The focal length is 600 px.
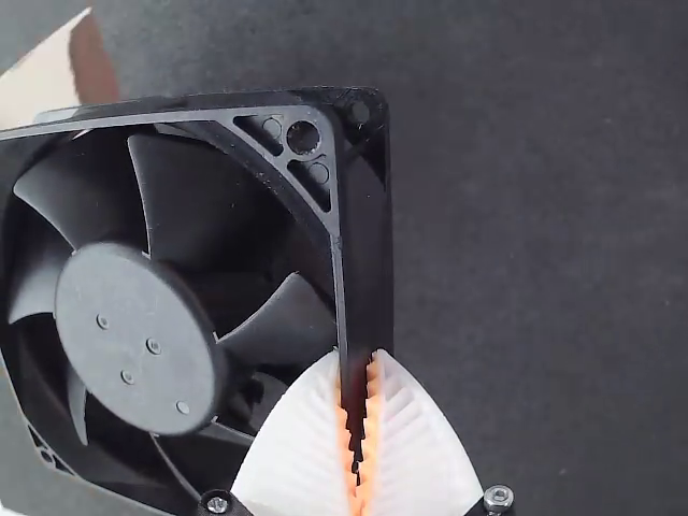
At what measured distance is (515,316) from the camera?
0.359 m

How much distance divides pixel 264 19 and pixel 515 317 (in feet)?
0.904

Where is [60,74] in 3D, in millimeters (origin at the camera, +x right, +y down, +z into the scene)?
(-185, -125, 314)

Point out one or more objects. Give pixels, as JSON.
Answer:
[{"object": "fan", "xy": [162, 312]}]

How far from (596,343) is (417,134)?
0.175 metres

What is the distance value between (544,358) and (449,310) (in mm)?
69

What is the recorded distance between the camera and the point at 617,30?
1.026ft

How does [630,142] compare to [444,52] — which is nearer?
[630,142]

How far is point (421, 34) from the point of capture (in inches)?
14.19

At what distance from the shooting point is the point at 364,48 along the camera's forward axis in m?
0.376

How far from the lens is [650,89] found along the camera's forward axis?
1.017 feet

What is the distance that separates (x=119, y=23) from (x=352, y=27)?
0.755 ft

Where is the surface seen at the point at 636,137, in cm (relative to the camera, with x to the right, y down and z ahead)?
(17.6, -8.3, 31.8)

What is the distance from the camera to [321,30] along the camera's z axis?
38.5cm

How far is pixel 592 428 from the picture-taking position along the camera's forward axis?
13.57 inches

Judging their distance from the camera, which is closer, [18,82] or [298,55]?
[18,82]

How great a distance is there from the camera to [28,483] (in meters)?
0.588
